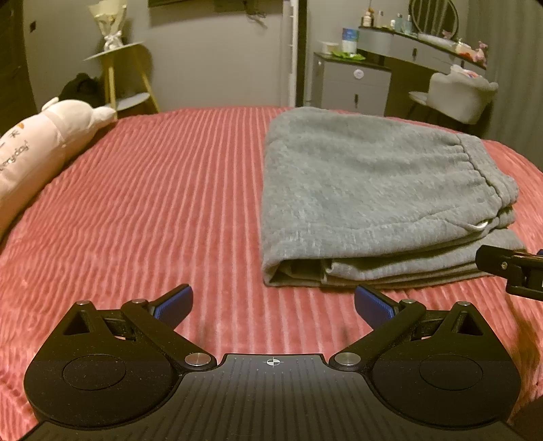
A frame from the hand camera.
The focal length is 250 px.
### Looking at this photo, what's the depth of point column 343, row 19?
1222 millimetres

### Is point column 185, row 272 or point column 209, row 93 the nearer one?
point column 185, row 272

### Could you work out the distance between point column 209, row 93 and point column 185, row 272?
1841 millimetres

